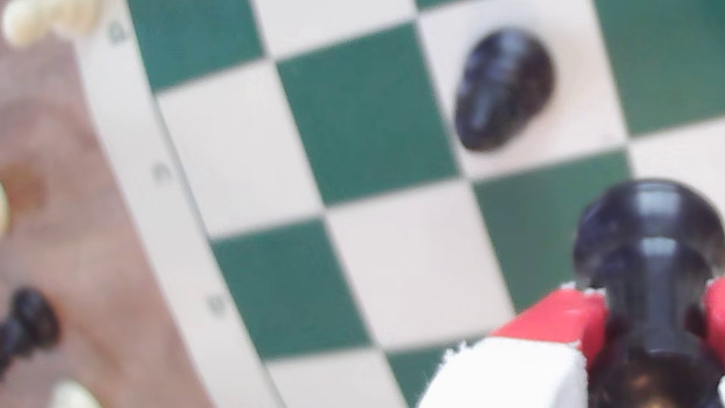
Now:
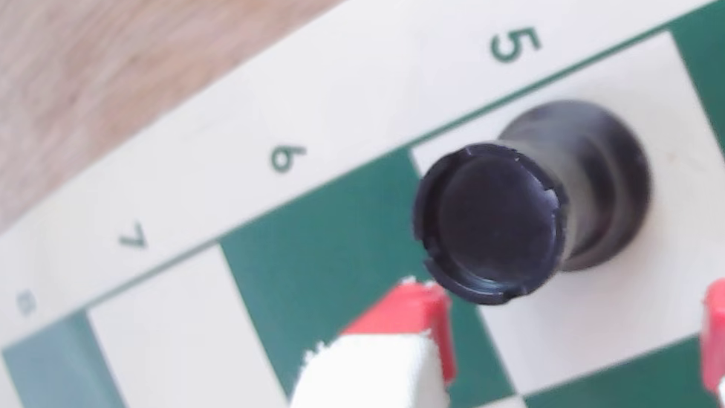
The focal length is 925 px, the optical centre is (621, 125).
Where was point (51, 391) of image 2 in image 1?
out of view
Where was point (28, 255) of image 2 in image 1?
out of view
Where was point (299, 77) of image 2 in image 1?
out of view
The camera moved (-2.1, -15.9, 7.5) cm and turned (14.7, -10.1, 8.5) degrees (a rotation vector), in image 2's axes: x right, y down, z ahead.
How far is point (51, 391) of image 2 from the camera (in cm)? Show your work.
Same point in image 1: out of view, so can't triangulate
Depth ≈ 14.1 cm
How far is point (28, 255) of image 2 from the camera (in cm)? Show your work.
Same point in image 1: out of view, so can't triangulate
Depth ≈ 14.0 cm
